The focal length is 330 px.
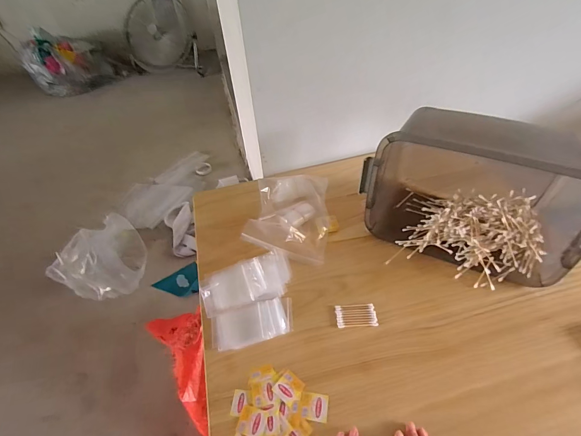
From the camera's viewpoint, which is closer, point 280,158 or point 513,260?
point 513,260

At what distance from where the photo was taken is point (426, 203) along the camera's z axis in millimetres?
783

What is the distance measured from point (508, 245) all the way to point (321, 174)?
497mm

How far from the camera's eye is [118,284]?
118.2 cm

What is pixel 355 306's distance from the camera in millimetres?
628

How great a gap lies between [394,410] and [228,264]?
408 millimetres

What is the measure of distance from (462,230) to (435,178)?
0.177m

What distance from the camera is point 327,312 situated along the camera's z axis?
2.056 ft

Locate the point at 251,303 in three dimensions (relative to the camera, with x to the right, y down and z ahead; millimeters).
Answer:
(-74, 162, 619)

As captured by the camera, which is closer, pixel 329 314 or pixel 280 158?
pixel 329 314

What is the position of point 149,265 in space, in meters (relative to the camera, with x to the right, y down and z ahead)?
(-0.577, 0.192, 1.337)

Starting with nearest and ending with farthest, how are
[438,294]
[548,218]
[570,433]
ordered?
[570,433], [438,294], [548,218]

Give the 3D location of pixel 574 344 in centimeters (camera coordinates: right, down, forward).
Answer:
(47.3, 21.1, 54.7)

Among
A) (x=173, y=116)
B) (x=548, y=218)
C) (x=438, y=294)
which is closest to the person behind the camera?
(x=438, y=294)

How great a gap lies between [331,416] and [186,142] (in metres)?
1.942

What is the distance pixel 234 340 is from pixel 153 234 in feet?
3.279

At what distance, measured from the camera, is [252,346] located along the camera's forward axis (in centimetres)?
58.2

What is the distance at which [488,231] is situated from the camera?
67.2cm

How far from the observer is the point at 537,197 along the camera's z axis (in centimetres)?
69.4

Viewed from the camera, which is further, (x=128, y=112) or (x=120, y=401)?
(x=128, y=112)

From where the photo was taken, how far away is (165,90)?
8.107ft

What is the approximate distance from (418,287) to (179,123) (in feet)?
6.613

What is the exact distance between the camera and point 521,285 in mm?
639
